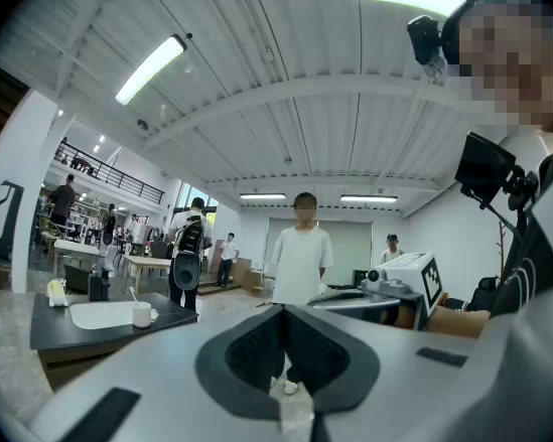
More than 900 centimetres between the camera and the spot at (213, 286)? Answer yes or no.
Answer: No.
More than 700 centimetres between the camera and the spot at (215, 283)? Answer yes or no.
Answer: No.
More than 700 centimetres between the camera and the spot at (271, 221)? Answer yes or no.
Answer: No.
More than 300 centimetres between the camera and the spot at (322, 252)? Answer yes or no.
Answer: No.
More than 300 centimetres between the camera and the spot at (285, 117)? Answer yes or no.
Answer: No.
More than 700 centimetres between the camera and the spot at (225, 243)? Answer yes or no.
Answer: No.
